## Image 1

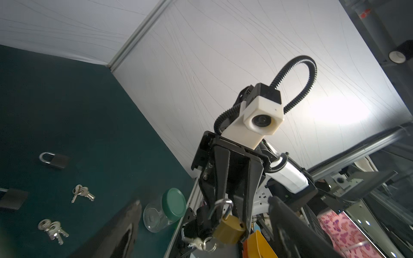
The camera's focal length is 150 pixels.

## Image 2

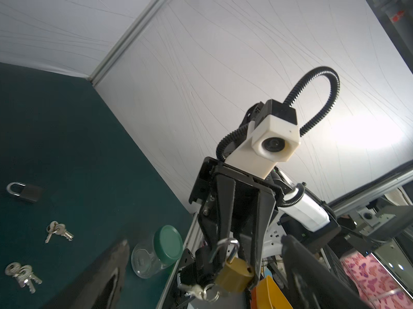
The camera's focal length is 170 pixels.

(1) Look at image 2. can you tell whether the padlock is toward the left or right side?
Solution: left
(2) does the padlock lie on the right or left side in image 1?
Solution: left
